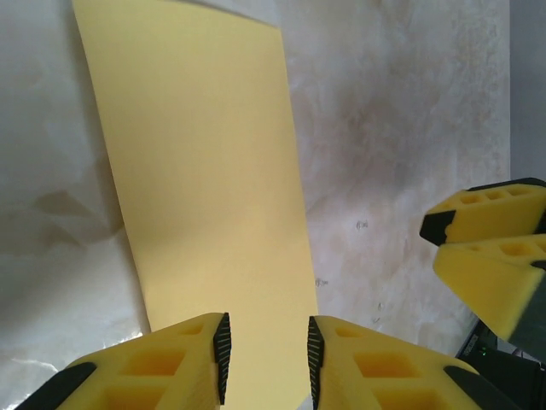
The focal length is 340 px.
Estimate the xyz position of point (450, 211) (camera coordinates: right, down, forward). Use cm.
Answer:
(9.9, 0.2, 18.0)

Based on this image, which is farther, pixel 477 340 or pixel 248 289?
pixel 477 340

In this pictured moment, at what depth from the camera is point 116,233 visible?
11.7 centimetres

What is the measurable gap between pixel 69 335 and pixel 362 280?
179 mm

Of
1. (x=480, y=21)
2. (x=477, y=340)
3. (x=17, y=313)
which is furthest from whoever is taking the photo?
(x=477, y=340)

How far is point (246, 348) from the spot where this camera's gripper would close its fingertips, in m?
0.076

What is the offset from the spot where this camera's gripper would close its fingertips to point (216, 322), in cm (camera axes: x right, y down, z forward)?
(-1.4, -0.6, -1.0)

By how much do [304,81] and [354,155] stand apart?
0.062 m

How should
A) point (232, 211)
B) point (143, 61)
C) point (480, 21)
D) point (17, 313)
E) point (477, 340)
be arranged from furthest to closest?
point (477, 340)
point (480, 21)
point (232, 211)
point (143, 61)
point (17, 313)

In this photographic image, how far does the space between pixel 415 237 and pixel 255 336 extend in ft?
0.606

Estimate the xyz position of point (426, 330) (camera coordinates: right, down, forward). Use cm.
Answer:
(15.3, 11.8, 31.9)

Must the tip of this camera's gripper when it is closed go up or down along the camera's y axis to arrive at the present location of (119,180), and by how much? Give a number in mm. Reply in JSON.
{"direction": "up", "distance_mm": 44}

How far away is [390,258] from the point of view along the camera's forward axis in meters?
0.258

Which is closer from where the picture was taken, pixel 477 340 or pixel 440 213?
pixel 440 213

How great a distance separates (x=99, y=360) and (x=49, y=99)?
8.0cm

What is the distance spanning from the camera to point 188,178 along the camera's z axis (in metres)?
0.135

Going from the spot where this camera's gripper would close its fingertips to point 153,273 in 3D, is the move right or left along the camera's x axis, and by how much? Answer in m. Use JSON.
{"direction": "left", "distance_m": 0.044}

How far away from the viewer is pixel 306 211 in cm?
18.7

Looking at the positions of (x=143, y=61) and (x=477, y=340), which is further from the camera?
(x=477, y=340)

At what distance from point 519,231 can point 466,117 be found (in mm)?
233

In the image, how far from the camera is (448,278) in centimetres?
14.9

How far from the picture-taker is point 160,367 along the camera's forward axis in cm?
7.2

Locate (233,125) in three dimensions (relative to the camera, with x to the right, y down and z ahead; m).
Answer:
(-0.015, -0.037, 0.149)

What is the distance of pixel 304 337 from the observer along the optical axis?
191 mm

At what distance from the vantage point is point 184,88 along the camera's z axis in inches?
5.19

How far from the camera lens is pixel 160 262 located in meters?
0.129

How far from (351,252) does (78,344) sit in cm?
16.2
